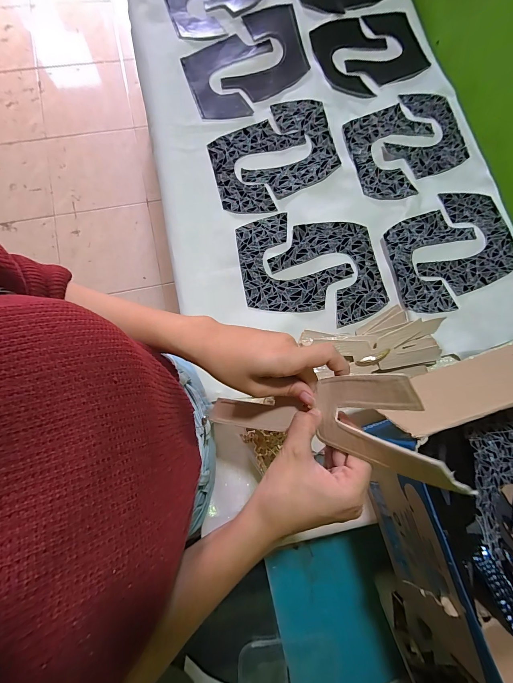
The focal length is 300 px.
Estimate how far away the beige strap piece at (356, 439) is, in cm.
26.4
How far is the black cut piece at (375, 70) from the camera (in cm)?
62.3
